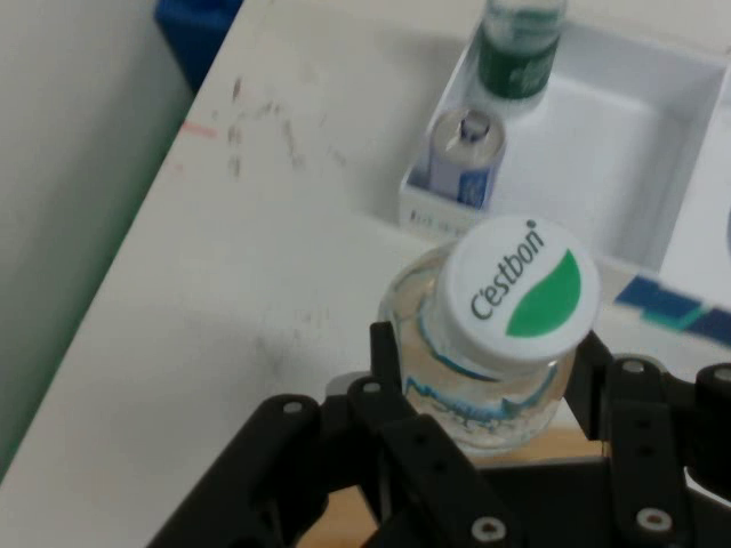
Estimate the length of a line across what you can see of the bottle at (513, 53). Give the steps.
Real size ≈ 5.5 cm
Edges: (481, 48), (552, 60)
Size in the image = √((552 − 481)² + (60 − 48)²) = 72 px
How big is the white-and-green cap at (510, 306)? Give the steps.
Real size ≈ 3.5 cm
Edges: (476, 362), (560, 227)
Size in the image = √((560 − 476)² + (362 − 227)²) = 159 px
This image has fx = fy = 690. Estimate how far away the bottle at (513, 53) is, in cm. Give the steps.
Distance from the camera = focal length × real size ÷ size in the image = 690 × 5.5 ÷ 72 = 52.7 cm
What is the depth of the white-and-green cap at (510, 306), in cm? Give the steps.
Distance from the camera = focal length × real size ÷ size in the image = 690 × 3.5 ÷ 159 = 15.2 cm
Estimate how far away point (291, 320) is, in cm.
55.7
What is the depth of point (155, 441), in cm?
53.0
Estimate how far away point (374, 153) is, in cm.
60.7
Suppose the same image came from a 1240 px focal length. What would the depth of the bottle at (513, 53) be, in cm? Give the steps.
Distance from the camera = focal length × real size ÷ size in the image = 1240 × 5.5 ÷ 72 = 94.7 cm
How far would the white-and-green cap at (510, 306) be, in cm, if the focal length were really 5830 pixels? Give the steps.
Distance from the camera = focal length × real size ÷ size in the image = 5830 × 3.5 ÷ 159 = 128.3 cm
